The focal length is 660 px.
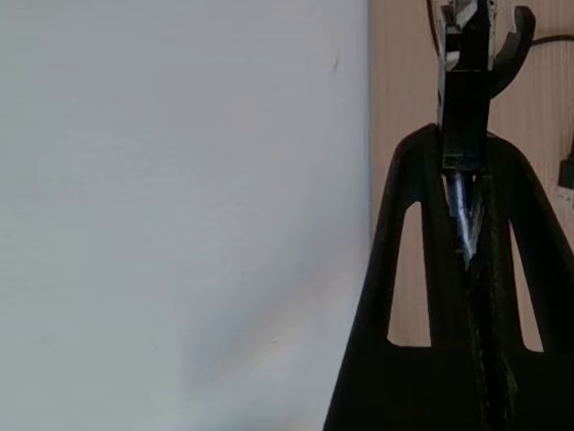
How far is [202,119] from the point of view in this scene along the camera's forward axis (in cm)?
49.4

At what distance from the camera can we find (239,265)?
0.508 metres

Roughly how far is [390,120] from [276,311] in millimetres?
180

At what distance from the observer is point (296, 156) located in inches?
20.82

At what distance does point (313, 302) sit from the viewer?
537mm

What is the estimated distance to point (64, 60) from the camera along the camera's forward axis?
454 millimetres

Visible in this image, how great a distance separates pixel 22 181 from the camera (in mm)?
444

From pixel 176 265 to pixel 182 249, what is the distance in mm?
12

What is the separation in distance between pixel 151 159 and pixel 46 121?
70mm

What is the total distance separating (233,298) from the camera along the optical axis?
0.507 metres

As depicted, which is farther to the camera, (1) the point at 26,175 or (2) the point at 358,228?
(2) the point at 358,228

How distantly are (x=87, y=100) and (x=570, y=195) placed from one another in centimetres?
32.4

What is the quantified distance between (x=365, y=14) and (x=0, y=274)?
34.1 centimetres

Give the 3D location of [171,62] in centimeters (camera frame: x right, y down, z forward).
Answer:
(-8.0, -11.0, 48.4)

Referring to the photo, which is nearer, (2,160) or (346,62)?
(2,160)

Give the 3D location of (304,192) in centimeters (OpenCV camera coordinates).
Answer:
(1.5, -1.8, 53.2)

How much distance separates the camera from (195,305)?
0.494 meters

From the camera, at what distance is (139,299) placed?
477mm

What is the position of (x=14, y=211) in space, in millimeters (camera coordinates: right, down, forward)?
(-167, -3, 442)

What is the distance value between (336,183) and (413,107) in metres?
0.090
